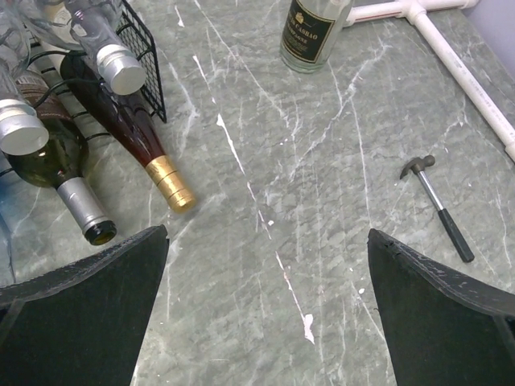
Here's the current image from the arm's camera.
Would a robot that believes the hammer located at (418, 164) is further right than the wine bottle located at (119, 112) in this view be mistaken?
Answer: No
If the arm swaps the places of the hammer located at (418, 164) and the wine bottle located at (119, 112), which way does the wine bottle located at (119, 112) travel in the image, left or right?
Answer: Right
